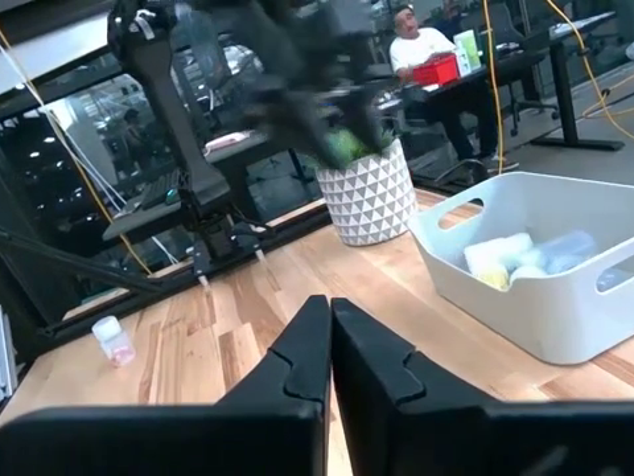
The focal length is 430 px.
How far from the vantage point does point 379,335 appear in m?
0.083

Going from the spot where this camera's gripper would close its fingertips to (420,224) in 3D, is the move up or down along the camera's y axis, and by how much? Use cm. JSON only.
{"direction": "up", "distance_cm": 3.3}

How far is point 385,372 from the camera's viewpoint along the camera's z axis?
68 mm

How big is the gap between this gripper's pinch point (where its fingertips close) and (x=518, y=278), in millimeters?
226

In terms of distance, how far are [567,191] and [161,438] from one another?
45.2 centimetres

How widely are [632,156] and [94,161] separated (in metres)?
3.828

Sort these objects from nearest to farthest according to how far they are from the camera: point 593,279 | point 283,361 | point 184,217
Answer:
point 283,361, point 593,279, point 184,217

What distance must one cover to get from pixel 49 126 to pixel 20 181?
1.618 ft

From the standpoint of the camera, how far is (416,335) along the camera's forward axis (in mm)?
406

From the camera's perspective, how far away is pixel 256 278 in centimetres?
68.6

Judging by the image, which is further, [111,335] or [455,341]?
[111,335]

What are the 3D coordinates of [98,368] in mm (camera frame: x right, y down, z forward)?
(-311, 185, 589)

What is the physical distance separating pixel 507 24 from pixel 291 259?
144.31 inches

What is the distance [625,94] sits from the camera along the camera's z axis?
3823 mm

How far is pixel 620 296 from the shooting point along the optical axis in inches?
11.65

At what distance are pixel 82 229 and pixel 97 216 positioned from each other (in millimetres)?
159

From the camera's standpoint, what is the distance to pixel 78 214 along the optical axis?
3.354 m

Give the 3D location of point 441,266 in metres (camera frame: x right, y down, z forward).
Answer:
(0.116, 0.026, 0.407)

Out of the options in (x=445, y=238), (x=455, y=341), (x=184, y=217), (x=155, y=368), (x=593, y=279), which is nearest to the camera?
(x=593, y=279)

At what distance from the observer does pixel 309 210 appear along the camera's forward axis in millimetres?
861

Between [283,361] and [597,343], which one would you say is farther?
[597,343]

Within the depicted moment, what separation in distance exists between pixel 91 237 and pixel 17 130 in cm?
97.5

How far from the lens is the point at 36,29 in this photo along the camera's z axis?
3.007m

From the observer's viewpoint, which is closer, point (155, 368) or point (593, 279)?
point (593, 279)

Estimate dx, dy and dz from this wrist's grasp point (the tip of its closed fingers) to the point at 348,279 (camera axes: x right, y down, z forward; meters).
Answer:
(0.036, 0.035, 0.456)

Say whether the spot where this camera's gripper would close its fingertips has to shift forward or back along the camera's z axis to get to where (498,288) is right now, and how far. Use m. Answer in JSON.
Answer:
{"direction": "forward", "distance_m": 0.216}

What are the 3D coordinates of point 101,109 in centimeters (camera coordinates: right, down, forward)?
(-169.9, -101.4, 326.1)
